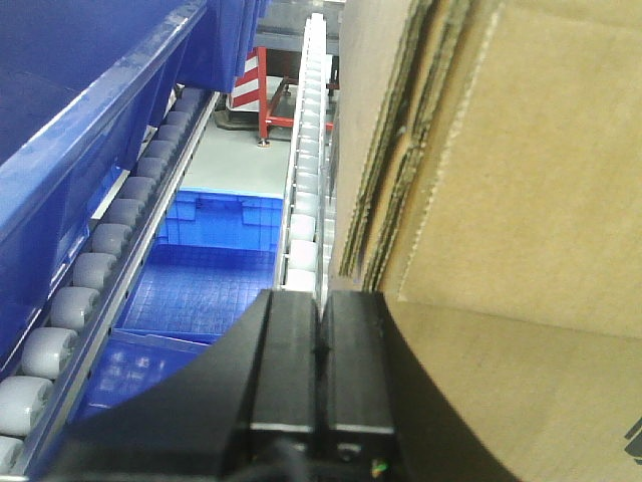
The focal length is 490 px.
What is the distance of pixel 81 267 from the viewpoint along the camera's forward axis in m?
0.394

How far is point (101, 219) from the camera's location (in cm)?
45.0

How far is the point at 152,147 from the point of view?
55.7 cm

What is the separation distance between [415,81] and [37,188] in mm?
172

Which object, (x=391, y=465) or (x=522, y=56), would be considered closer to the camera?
(x=391, y=465)

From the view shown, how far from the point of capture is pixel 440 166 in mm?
121

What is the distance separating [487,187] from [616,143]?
0.030m

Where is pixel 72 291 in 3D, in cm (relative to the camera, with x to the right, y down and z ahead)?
(-17.5, 5.5, 37.2)

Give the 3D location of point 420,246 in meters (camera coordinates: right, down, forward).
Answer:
(0.030, 0.008, 0.135)

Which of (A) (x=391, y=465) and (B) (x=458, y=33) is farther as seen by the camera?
(B) (x=458, y=33)

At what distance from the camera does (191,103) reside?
0.648 meters

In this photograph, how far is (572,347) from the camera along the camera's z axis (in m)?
0.159

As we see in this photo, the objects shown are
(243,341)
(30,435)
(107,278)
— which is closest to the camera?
(243,341)

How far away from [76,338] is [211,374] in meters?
0.310

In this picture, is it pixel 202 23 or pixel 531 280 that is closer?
pixel 531 280

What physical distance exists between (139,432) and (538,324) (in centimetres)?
12.8

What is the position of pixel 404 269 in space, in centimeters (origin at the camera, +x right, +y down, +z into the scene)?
(2.7, 1.5, 14.2)

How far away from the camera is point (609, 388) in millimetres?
173

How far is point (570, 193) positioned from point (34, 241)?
0.904 ft

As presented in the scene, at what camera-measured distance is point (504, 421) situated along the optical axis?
0.600 feet

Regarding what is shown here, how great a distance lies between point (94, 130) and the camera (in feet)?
0.837

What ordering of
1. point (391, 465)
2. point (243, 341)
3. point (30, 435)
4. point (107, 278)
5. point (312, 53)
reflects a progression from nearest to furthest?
point (391, 465)
point (243, 341)
point (30, 435)
point (107, 278)
point (312, 53)

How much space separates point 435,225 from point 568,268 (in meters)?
0.041
